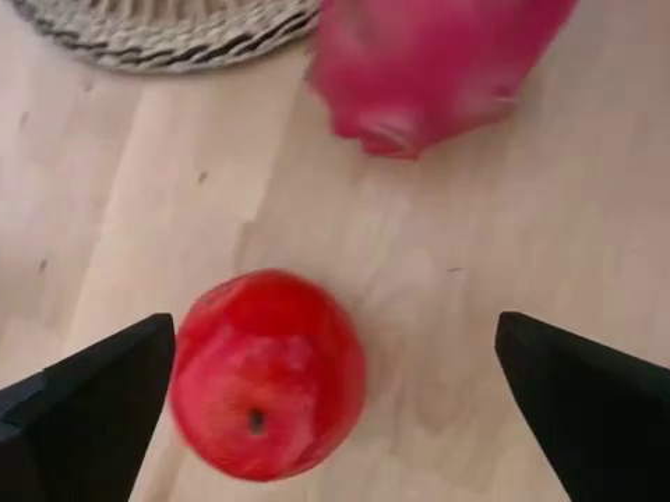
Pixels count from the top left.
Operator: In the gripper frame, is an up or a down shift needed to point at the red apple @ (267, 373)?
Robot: down
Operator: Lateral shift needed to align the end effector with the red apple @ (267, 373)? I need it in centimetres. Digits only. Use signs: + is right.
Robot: -1.9
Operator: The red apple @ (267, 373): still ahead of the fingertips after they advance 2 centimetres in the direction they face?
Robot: Yes
